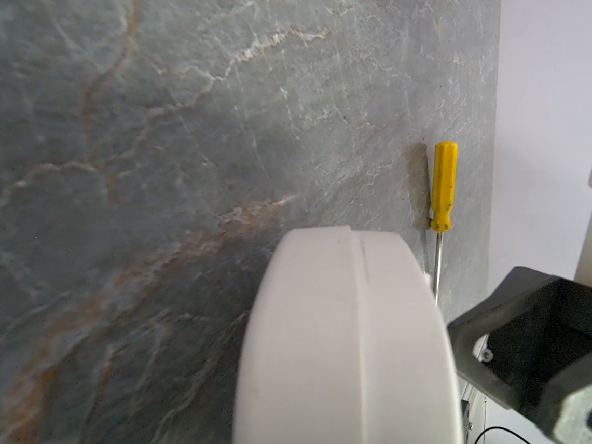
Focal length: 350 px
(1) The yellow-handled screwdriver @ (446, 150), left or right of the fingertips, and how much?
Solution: right by 8.2 centimetres
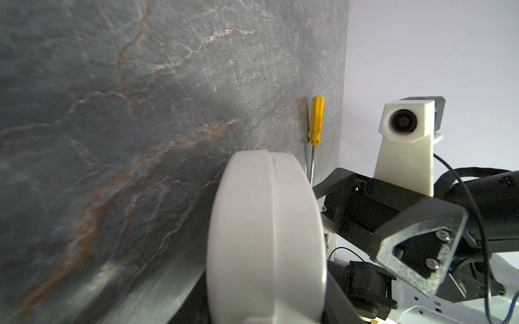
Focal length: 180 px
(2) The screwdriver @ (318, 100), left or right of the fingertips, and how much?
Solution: right by 8.1 centimetres
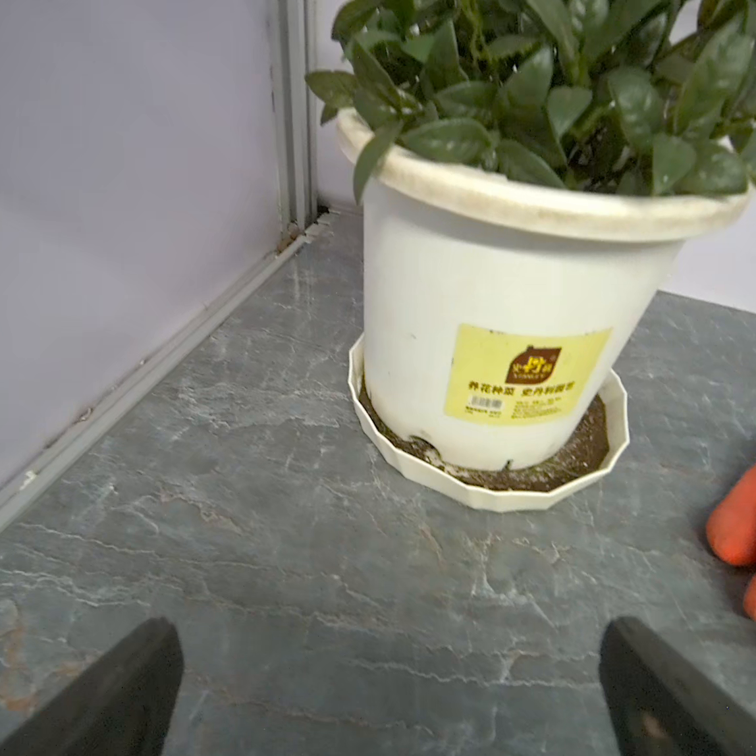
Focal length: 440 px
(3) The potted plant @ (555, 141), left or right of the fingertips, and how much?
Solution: right by 5.4 centimetres
